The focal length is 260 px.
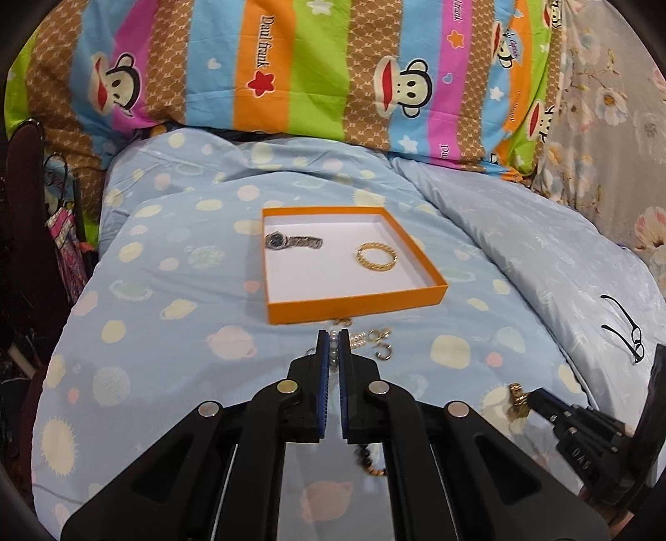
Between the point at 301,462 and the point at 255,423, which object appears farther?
the point at 301,462

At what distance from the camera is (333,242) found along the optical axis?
1.244ft

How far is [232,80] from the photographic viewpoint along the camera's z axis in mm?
440

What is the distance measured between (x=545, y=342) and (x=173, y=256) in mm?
543

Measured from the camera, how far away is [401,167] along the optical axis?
66.1cm

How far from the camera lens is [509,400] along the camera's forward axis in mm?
198

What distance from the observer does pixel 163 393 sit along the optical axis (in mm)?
170

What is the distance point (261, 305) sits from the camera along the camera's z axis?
0.878 ft

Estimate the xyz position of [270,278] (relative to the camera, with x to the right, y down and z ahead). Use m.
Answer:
(-0.075, 0.010, 0.303)

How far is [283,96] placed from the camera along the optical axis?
1.656 feet

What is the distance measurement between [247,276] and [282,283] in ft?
0.15

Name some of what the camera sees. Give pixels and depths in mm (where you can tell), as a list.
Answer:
- silver watch [293,241]: 358 mm
- pearl strand [333,353]
- striped monkey-print pillow [333,71]: 488 mm
- black bead bracelet [365,458]
- orange tray [354,306]: 259 mm
- gold bangle [376,257]

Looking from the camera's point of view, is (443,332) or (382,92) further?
(382,92)

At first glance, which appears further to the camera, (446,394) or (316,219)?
(316,219)

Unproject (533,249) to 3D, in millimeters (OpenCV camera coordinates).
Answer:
(411, -42, 408)

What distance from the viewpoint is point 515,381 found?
21.5 cm

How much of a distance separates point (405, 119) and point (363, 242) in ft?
1.62

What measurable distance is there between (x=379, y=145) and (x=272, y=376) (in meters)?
0.65
